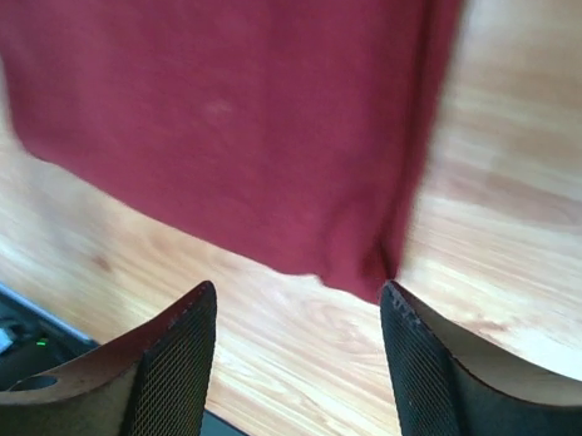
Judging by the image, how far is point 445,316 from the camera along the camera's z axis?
20.4cm

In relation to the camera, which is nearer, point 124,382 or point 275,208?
point 124,382

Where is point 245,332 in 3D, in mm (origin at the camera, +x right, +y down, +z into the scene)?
(-28, 70, 296)

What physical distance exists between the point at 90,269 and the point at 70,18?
0.21 meters

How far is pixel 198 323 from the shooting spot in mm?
123

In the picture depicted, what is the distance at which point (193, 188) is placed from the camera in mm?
211

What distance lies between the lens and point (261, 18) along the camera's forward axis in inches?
6.42

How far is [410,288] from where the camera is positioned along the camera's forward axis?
0.21m

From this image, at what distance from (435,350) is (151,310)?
289 millimetres

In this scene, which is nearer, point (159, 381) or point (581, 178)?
point (159, 381)

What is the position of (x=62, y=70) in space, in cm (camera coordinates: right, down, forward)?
(-10.5, -6.8, 22.6)

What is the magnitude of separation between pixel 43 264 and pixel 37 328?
101 millimetres

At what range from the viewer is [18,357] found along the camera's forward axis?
1.457 feet

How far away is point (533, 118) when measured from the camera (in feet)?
0.48

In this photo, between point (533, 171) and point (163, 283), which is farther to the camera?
point (163, 283)

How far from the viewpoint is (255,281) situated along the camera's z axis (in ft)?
0.86

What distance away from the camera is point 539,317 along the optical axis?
17.9cm

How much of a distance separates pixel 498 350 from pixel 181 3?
154 mm

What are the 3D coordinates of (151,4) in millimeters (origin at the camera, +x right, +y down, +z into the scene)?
(-52, -79, 182)

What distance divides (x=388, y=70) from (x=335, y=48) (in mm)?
18

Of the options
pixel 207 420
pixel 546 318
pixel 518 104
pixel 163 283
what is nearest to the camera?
pixel 518 104

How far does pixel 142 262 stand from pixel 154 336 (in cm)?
23.1

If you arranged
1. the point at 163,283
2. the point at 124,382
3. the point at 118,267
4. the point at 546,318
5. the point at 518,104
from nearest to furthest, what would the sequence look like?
1. the point at 124,382
2. the point at 518,104
3. the point at 546,318
4. the point at 163,283
5. the point at 118,267
